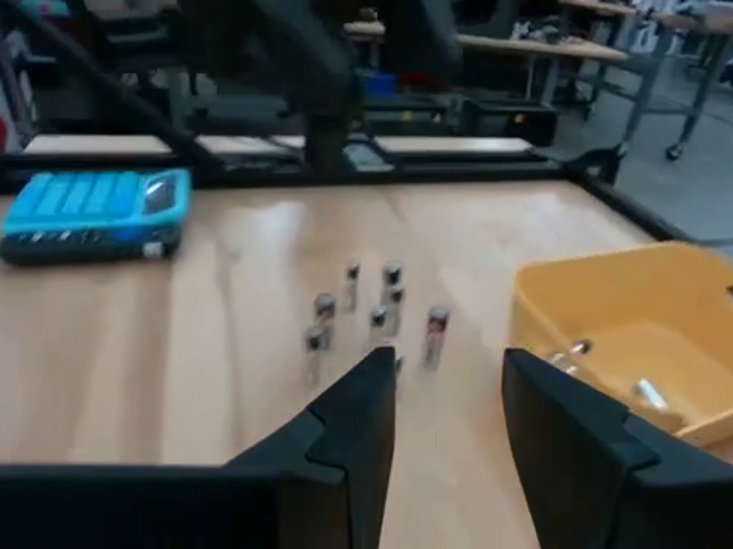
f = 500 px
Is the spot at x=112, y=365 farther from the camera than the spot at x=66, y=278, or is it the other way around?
the spot at x=66, y=278
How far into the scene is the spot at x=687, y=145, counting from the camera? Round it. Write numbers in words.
thirteen feet
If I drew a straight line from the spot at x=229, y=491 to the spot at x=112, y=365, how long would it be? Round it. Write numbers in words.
one foot
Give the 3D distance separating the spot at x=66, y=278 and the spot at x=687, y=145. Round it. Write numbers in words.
fifteen feet
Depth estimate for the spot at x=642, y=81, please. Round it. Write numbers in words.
ten feet
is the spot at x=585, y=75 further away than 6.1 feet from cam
yes
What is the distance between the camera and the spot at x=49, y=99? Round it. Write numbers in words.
eight feet
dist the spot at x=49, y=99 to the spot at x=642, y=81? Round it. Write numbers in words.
eleven feet
